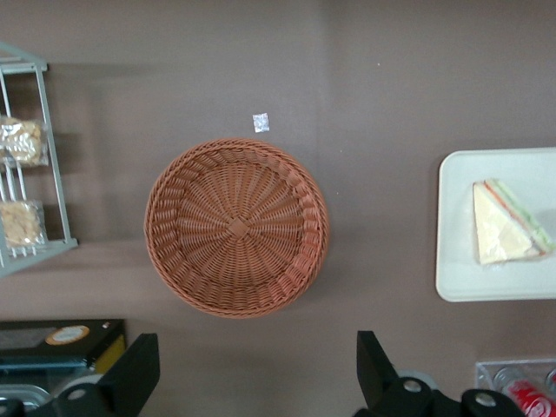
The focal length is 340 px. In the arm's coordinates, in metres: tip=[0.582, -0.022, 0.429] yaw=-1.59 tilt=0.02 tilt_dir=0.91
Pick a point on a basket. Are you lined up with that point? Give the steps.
Basket: pixel (236, 217)
Going straight down, the gripper lands at: (275, 206)
Offset right in the picture ≈ -0.066 m
Offset up in the picture ≈ -0.019 m
Picture right, in the arm's axes = (cos(yaw), sin(yaw)) = (cos(-1.59), sin(-1.59)) = (-0.019, -1.000)
Picture up, in the arm's axes = (-sin(yaw), cos(yaw)) = (1.000, -0.019)
Move = offset right * picture right + offset up * picture up = -0.066 * (-0.019, -1.000) + (-0.019) * (1.000, -0.019) = (-0.018, 0.066) m
New position = tip + move = (0.582, -0.022) + (-0.018, 0.066) = (0.564, 0.044) m
Distance to move = sqrt((-0.018)^2 + 0.066^2) = 0.068 m
Lined up (within 0.02 m)? 0.068 >= 0.02, so no
